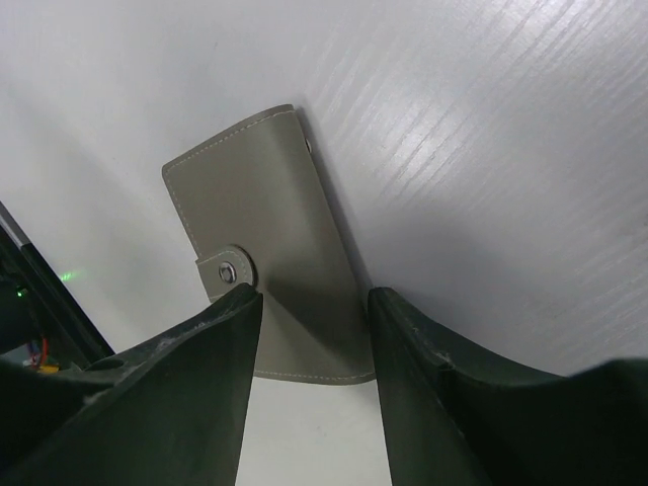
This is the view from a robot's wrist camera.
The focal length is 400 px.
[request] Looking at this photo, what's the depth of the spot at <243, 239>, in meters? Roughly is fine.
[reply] 0.16
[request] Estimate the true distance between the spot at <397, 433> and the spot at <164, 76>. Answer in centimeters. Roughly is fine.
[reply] 16
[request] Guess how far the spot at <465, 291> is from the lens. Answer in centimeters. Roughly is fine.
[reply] 13
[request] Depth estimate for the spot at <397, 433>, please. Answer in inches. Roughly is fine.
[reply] 4
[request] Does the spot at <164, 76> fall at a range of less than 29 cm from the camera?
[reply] Yes.
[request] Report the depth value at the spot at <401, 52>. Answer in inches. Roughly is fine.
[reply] 5
